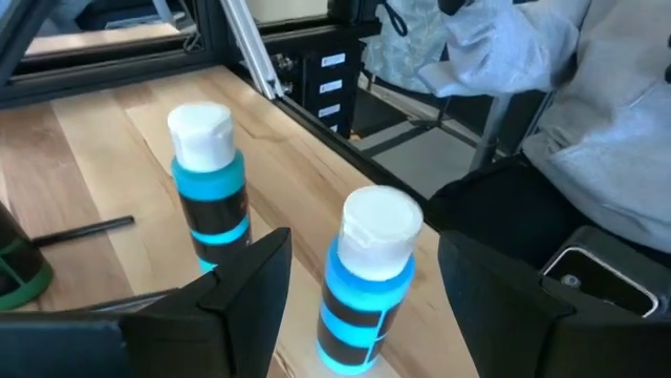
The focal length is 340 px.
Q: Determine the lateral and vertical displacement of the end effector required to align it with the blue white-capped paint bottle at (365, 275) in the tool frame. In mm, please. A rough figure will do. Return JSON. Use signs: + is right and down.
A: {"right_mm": -1, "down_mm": 12}
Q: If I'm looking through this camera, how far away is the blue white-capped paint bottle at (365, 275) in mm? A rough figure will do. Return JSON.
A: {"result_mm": 118}
